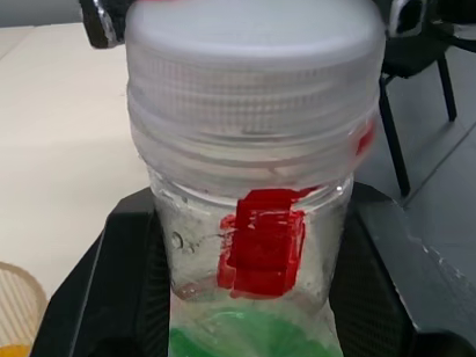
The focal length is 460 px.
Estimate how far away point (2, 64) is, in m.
0.578
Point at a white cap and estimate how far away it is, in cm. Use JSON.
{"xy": [254, 67], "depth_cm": 5.3}
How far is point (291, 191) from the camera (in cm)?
6.1
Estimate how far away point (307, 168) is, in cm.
6.0
